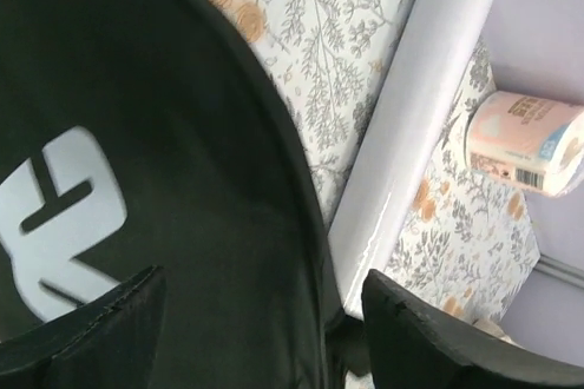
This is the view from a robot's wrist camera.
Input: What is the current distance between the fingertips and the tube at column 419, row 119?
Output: 12.4 inches
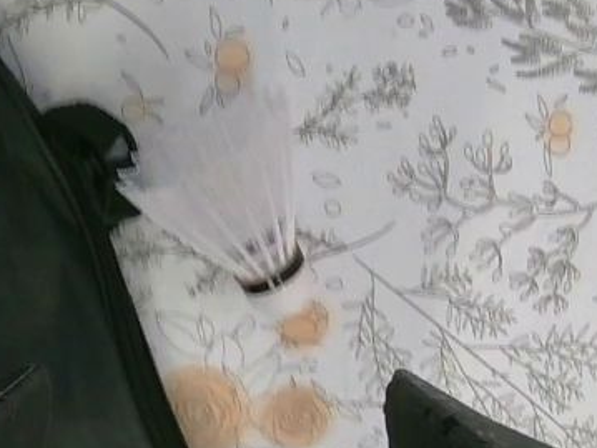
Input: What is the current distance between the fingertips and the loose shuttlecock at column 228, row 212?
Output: 4.6 inches
